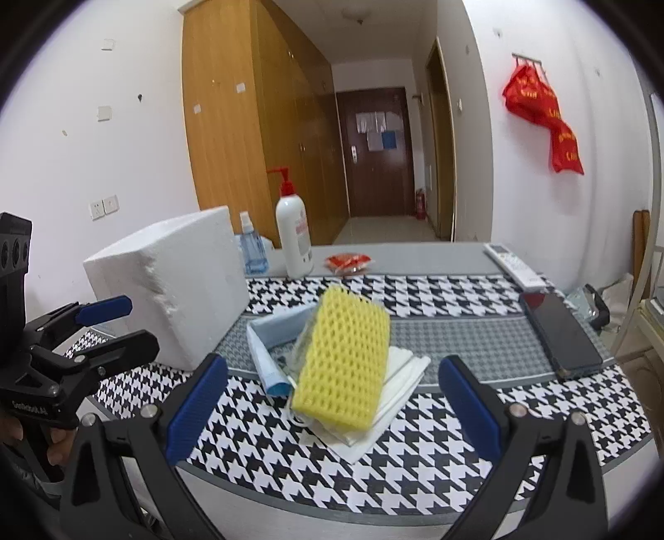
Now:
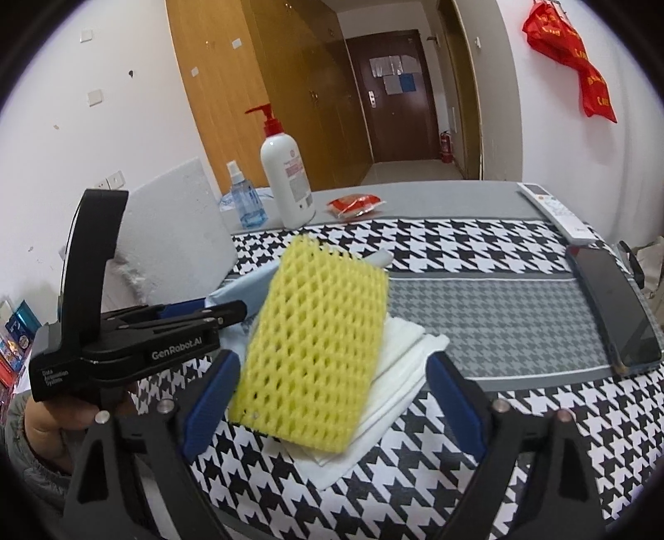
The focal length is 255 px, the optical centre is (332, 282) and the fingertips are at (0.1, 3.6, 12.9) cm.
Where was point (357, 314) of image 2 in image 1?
[373, 338]
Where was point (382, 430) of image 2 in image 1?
[390, 419]
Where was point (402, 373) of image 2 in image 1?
[399, 381]
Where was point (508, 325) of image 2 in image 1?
[472, 350]
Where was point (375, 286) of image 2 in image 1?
[383, 321]
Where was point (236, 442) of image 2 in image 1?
[274, 439]
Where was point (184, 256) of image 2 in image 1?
[210, 294]
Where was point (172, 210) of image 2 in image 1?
[204, 252]
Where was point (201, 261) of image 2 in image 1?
[223, 299]
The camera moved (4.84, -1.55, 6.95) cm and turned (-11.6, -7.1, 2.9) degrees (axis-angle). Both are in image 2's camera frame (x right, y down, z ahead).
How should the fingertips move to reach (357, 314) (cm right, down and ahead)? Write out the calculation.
In image 1: (373, 338)
Lens distortion: small
With the camera's turn undone = (373, 338) rotated by (11.6, 7.1, -2.9) degrees = (407, 283)
Disparity in x = 407 - 357 = 50 px
Pixels from centre = 407 - 332 = 75 px
Depth = (focal length × move right - pixels from centre × move ahead) / disparity = (255 × 4.84 - 75 × 6.95) / 50 = (1234.2 - 521.25) / 50 = 712.95 / 50 = 14.3 cm
Right of the camera = (x - centre x) × depth / focal length = (357 - 332) × 14.3 / 255 = 1.4 cm
Down from the camera = (y - centre y) × depth / focal length = (314 - 282) × 14.3 / 255 = 1.8 cm
Offset = (right, down, depth) - fingertips = (1.4, 1.8, 14.3) - (0.1, 3.6, 12.9) = (1.3, -1.8, 1.4) cm
Between the fingers? no
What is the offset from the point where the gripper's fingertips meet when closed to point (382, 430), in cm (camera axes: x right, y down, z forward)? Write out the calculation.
In image 1: (390, 419)
Lens distortion: noticeable, but triangulation still works here
With the camera's turn undone = (390, 419) rotated by (11.6, 7.1, -2.9) degrees = (424, 358)
Disparity in y = 358 - 430 = -72 px
Pixels from centre = 358 - 282 = 76 px
Depth = (focal length × move down - pixels from centre × move ahead) / disparity = (255 × (-1.55) - 76 × 6.95) / (-72) = (-395.25 - 528.2) / (-72) = -923.45 / (-72) = 12.8 cm
Right of the camera ≈ 2.9 cm
Down from the camera ≈ 8.6 cm
Offset = (right, down, depth) - fingertips = (2.9, 8.6, 12.8) - (0.1, 3.6, 12.9) = (2.8, 5.0, -0.1) cm
Between the fingers? no
